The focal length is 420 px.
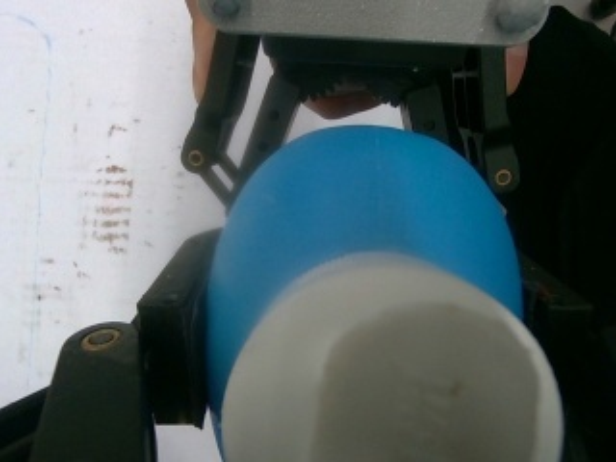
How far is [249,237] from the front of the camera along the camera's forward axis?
6.9 centimetres

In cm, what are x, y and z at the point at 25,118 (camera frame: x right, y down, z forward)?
(-23.5, -9.4, 34.1)

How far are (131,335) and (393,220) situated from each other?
0.157ft

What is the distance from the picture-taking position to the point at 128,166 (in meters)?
0.34

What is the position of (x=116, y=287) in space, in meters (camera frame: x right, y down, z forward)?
(-0.160, 0.048, 0.345)

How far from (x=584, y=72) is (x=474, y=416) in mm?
471

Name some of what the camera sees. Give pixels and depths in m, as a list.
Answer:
- cap (393,385): 0.051 m
- blue shoulder (355,214): 0.065 m

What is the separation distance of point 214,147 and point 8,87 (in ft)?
1.03

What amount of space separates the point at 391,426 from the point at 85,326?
35.9cm

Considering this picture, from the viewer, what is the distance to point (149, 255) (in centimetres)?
34.5

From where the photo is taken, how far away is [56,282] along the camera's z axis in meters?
0.34

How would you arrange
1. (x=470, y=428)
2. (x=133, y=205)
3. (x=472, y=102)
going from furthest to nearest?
(x=133, y=205), (x=472, y=102), (x=470, y=428)

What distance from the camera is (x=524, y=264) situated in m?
0.09

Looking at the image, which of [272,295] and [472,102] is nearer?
[272,295]

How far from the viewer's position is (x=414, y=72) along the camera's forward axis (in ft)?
0.39

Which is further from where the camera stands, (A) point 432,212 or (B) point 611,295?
(B) point 611,295

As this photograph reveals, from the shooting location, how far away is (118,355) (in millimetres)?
66

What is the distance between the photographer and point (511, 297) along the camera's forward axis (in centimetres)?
7.2
